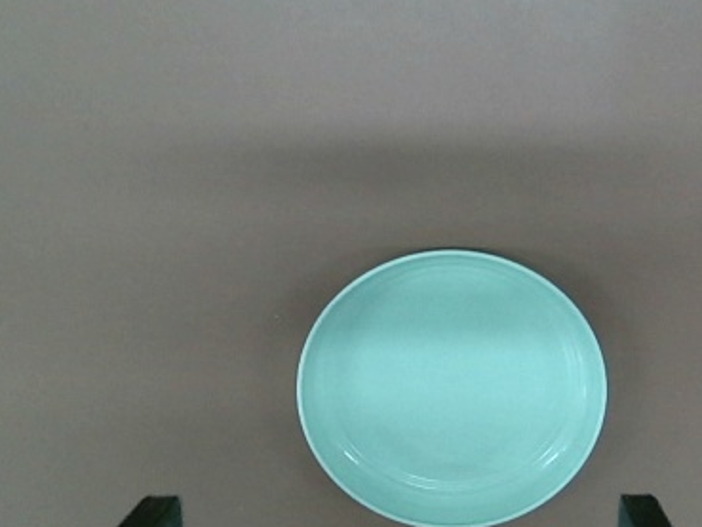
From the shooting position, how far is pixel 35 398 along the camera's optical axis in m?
0.541

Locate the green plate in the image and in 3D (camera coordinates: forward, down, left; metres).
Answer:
[453, 387], at (0.493, 0.083, -0.070)

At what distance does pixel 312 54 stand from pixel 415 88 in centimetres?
6.5

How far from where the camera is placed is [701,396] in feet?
1.563

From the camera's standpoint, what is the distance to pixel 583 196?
44.7cm

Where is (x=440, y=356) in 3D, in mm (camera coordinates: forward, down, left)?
(489, 61, -60)

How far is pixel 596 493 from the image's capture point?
1.669ft

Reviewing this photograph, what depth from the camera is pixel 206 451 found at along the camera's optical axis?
53.7cm

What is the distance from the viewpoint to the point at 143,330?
514 millimetres

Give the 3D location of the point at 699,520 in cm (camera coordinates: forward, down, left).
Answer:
(50.4, 18.4, -24.8)

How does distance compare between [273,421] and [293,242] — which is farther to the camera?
[273,421]

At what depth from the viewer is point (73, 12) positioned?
1.498 feet

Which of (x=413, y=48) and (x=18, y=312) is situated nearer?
(x=413, y=48)

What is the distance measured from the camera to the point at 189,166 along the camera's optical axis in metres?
0.476

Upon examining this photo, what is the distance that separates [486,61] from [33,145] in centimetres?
28.6

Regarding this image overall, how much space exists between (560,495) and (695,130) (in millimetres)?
268

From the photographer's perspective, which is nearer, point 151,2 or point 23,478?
point 151,2

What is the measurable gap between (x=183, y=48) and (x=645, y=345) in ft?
1.141
